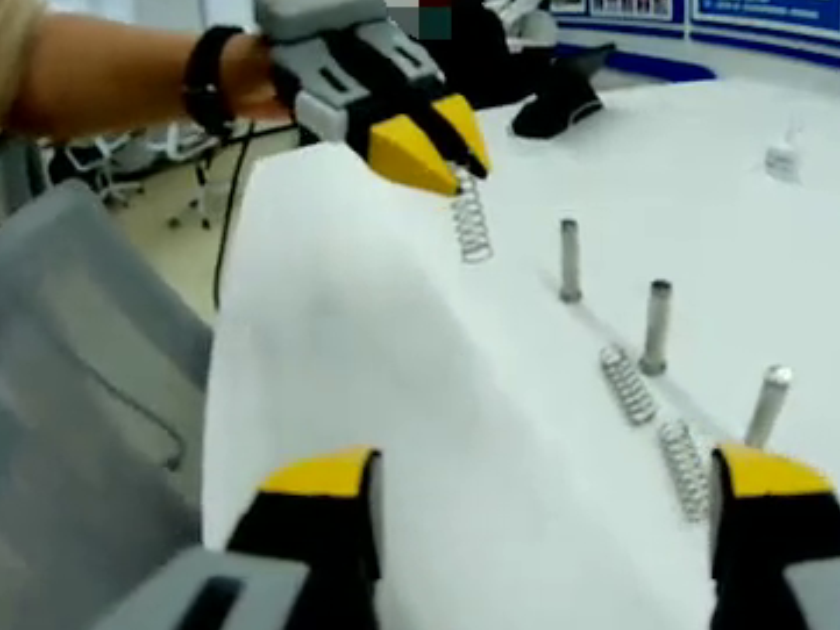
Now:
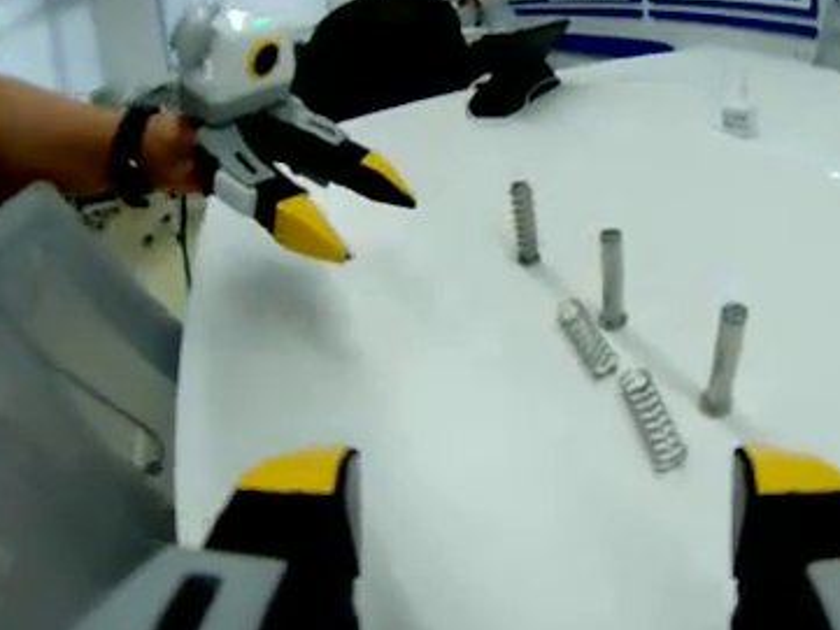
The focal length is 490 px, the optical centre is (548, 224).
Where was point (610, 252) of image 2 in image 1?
[659, 303]
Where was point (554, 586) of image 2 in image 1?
[582, 627]
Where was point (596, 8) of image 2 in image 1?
[638, 26]
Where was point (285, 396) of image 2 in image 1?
[319, 416]
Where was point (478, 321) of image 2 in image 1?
[518, 357]
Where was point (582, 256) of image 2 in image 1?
[627, 302]
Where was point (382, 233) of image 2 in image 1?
[424, 253]
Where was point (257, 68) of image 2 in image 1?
moved
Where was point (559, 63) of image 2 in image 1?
[601, 85]
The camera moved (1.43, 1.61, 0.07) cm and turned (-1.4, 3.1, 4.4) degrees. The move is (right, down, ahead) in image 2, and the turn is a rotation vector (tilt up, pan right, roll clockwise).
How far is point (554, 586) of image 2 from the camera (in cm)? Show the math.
In image 1: (582, 627)
Lens distortion: too large to triangulate
Depth ≈ 13.9 cm
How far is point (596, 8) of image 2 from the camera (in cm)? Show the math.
In image 1: (638, 26)
Lens distortion: too large to triangulate
Depth ≈ 321.1 cm
